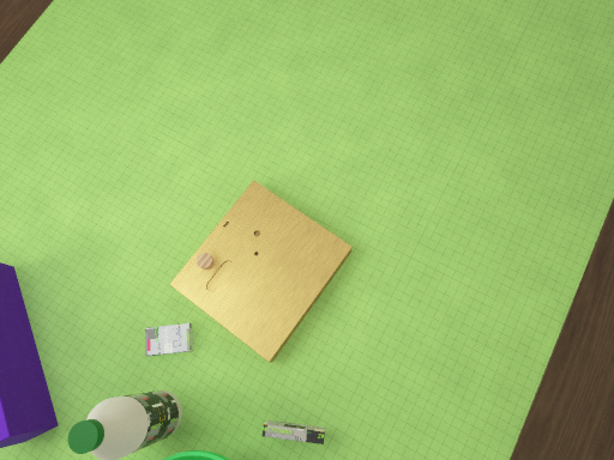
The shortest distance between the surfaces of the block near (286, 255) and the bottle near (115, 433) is 11.7 centimeters.
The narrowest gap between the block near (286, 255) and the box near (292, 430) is 7.6 centimeters.
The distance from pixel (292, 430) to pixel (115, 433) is 21.4 centimeters.
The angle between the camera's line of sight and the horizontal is 73 degrees.
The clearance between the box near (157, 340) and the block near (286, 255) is 2.7 centimeters.
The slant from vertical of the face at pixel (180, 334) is 90 degrees.
